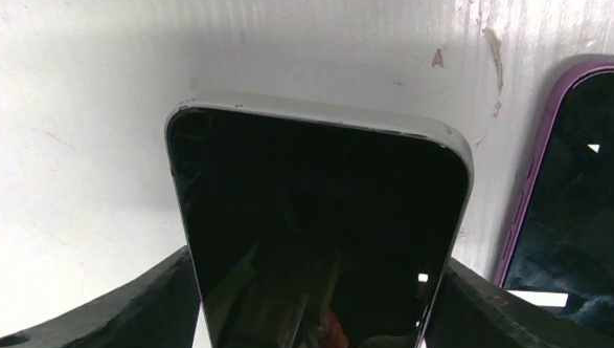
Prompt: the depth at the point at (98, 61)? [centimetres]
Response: 15.6

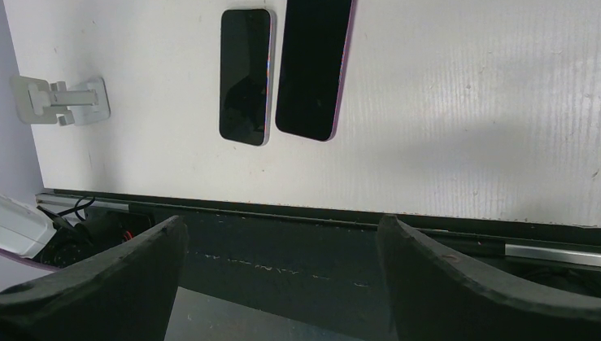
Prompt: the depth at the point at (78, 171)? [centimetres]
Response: 63.8

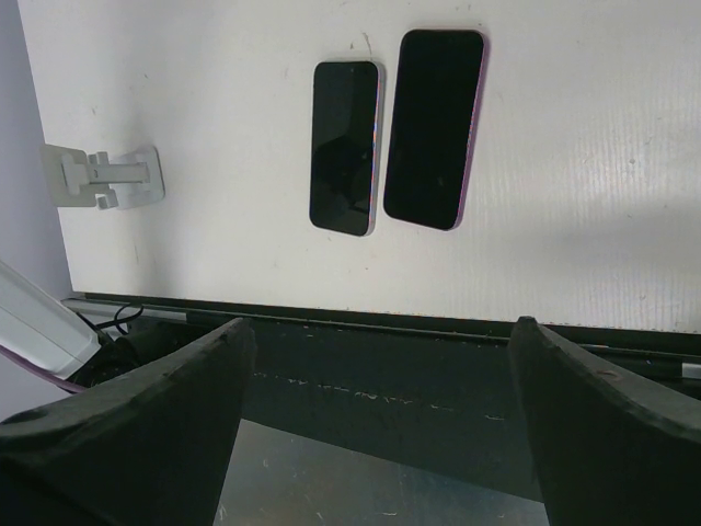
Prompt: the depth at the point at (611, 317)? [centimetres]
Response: 31.3

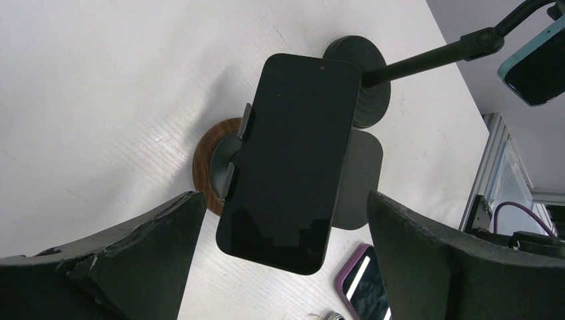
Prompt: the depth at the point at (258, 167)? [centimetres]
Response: 19.7

